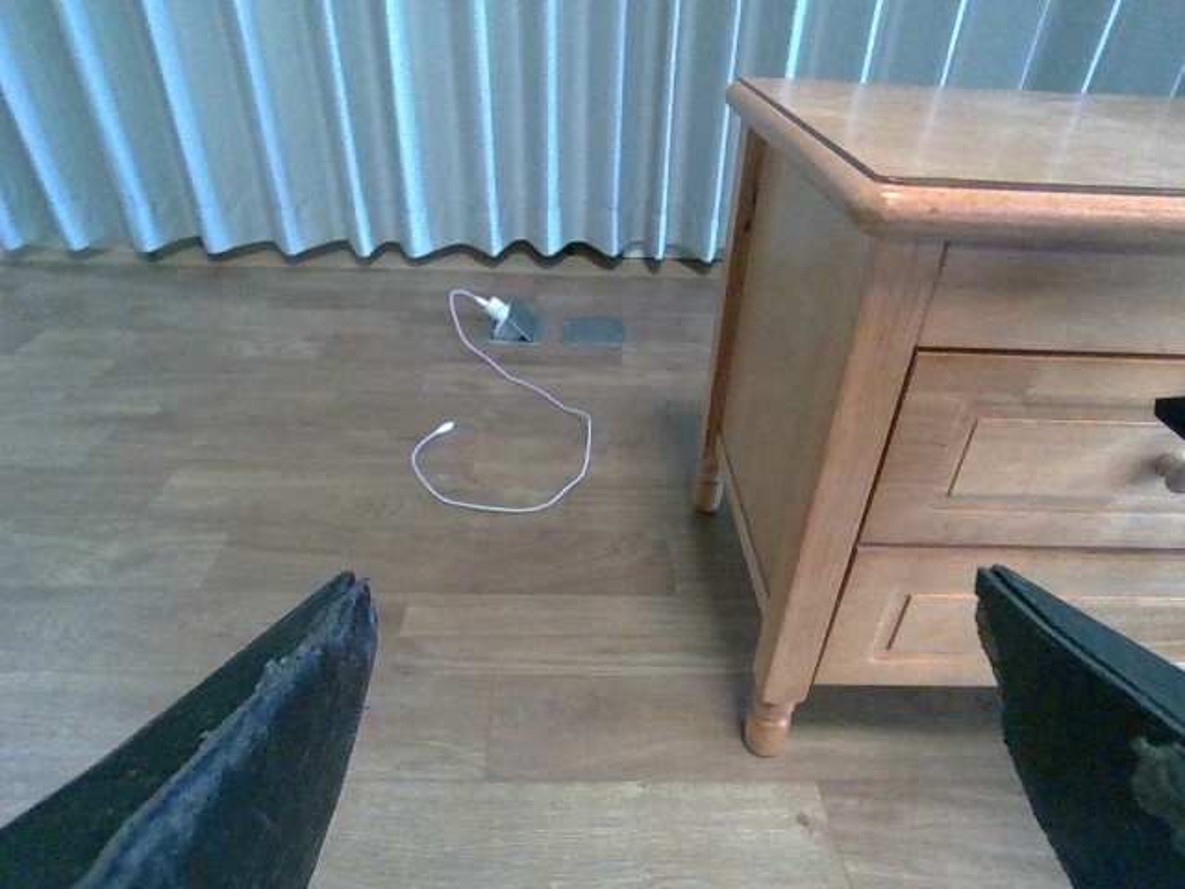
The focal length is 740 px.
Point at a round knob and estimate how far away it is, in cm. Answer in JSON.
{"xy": [1171, 467], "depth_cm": 47.8}
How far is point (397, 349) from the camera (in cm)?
142.7
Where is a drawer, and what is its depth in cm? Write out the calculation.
Location: (1013, 449)
Opposite edges: (889, 448), (1161, 454)
Apparent size = sqrt((1161 - 889)^2 + (454 - 448)^2) = 272 px
Physical size ≈ 18.0 cm
Depth = focal length * physical size / apparent size = 740 * 18.0 / 272 = 49.0 cm
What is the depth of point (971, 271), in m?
0.40
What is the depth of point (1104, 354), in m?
0.44
